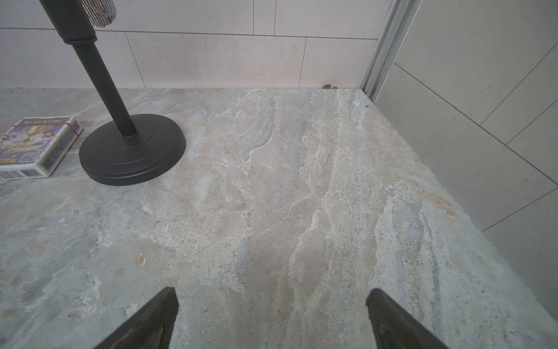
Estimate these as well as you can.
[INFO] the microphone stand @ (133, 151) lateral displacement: Left 17.0 centimetres.
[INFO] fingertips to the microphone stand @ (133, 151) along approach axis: 16.7 centimetres.
